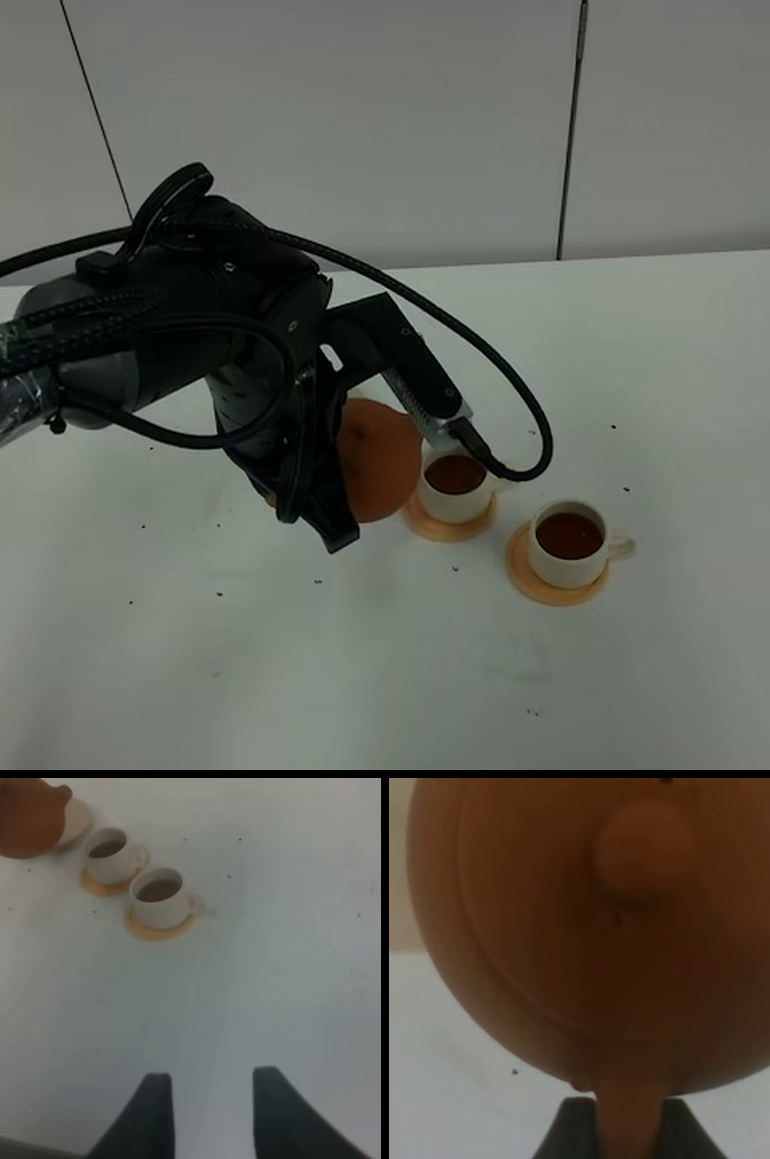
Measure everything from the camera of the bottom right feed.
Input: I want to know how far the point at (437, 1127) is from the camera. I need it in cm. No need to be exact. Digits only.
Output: 28
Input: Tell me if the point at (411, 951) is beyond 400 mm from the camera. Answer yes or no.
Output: no
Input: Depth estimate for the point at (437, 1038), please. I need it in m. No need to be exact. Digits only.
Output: 0.27
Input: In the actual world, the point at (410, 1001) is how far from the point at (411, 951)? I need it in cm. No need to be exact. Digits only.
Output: 2
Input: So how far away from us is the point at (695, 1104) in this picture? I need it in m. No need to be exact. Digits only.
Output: 0.25
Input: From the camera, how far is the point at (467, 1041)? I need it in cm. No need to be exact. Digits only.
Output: 26
